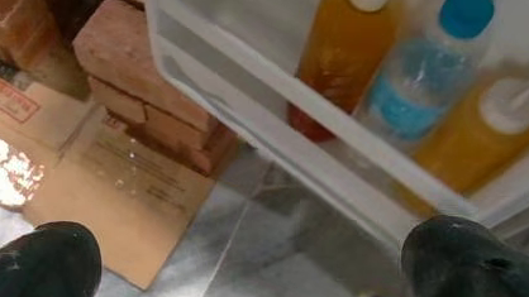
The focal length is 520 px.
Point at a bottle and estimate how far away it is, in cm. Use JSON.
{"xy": [354, 27], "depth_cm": 35.9}
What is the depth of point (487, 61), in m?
0.33
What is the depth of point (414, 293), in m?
0.10
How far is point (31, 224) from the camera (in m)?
0.77
